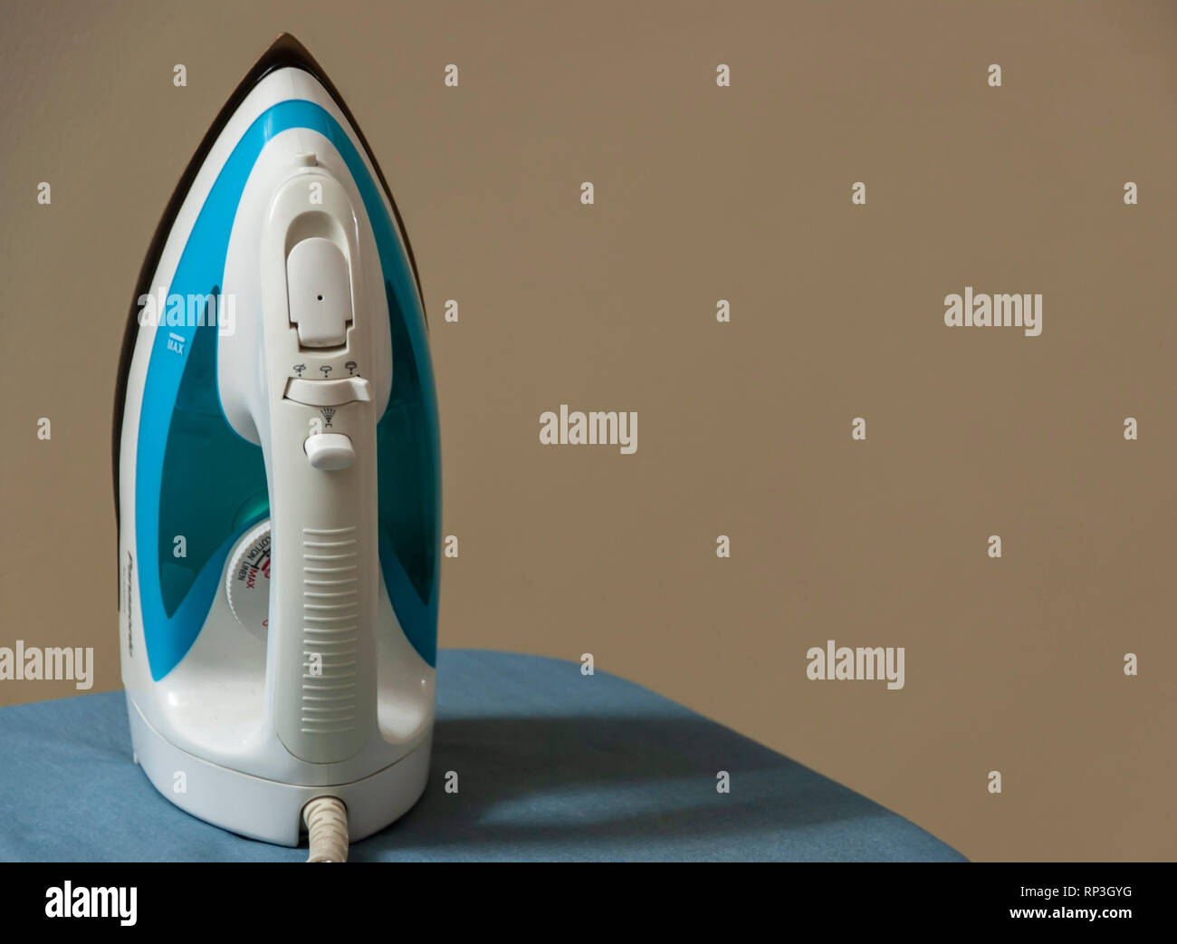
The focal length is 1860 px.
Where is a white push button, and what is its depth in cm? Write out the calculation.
Pixel: (319, 292)
Endpoints: (313, 236), (325, 346)
Size in the image = sqrt((325 - 313)**2 + (346 - 236)**2) = 111 px
True size ~ 3.7 cm
Distance from the camera = focal length * true size / size in the image = 1860 * 3.7 / 111 = 62.0 cm
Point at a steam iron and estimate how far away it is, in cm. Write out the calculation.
Pixel: (279, 483)
Endpoints: (279, 42), (285, 842)
Size in the image = sqrt((285 - 279)**2 + (842 - 42)**2) = 800 px
True size ~ 28.5 cm
Distance from the camera = focal length * true size / size in the image = 1860 * 28.5 / 800 = 66.3 cm
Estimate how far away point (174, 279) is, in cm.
66.9
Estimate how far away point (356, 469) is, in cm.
61.9
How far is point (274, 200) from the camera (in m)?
0.626
